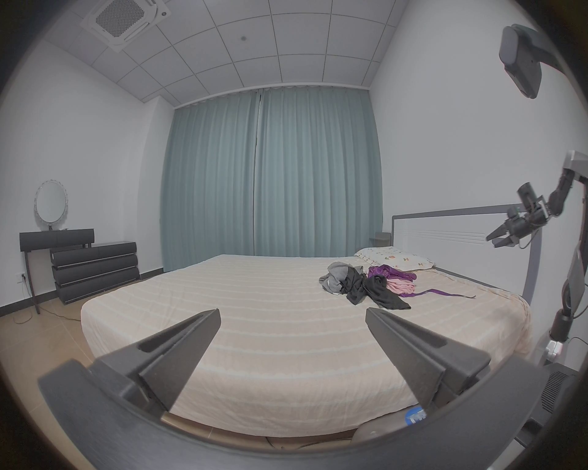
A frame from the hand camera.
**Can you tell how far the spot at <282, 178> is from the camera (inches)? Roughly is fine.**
77 inches

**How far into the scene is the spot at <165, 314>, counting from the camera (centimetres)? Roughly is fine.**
46 centimetres

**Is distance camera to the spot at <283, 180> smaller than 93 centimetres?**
No

